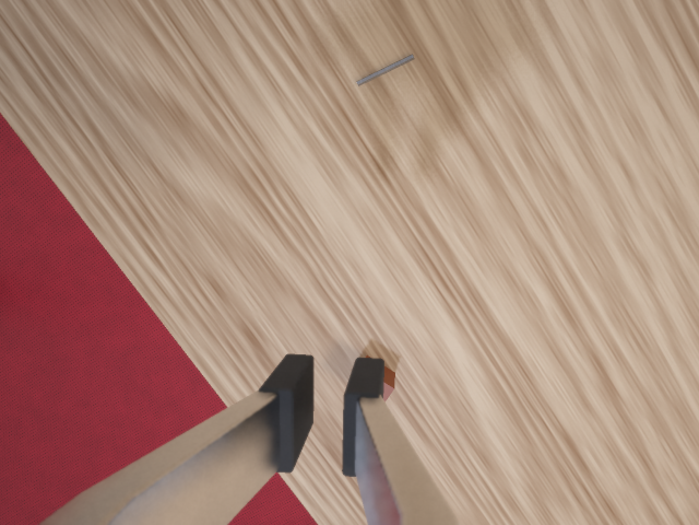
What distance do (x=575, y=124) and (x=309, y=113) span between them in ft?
0.57

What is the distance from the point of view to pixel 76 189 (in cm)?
29.7

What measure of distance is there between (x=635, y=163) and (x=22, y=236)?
151.8cm

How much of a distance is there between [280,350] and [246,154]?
13.9 cm

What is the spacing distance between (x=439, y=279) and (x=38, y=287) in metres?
1.40

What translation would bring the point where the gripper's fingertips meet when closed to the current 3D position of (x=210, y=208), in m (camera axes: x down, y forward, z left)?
(-0.081, 0.149, 0.089)

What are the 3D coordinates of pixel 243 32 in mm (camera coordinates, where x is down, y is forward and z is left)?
(-146, 264, 66)

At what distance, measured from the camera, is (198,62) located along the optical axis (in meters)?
0.27

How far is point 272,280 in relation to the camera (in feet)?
0.95

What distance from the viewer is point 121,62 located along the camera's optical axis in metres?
0.28

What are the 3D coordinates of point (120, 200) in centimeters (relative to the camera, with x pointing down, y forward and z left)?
(-4.2, 29.5, 15.6)

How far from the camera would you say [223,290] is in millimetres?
296

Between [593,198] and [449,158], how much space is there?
10.0 centimetres

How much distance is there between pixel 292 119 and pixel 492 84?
13.1 centimetres

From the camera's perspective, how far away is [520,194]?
0.841ft

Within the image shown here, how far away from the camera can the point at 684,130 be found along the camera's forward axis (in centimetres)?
23.5

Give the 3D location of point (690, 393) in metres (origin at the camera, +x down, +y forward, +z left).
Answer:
(0.094, 0.262, -0.245)

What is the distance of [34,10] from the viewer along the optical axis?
0.919ft

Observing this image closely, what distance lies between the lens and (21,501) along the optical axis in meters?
1.43
